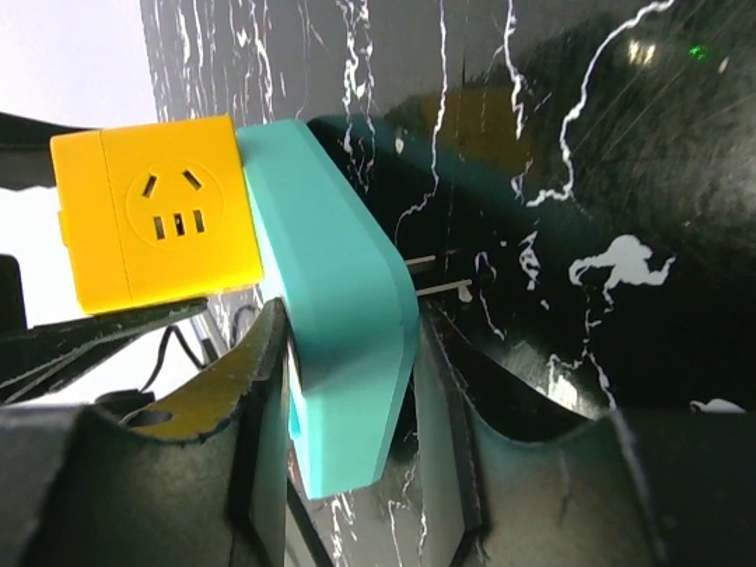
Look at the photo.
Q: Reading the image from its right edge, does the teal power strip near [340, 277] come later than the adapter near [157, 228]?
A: no
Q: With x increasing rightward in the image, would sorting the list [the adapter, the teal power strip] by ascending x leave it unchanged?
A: yes
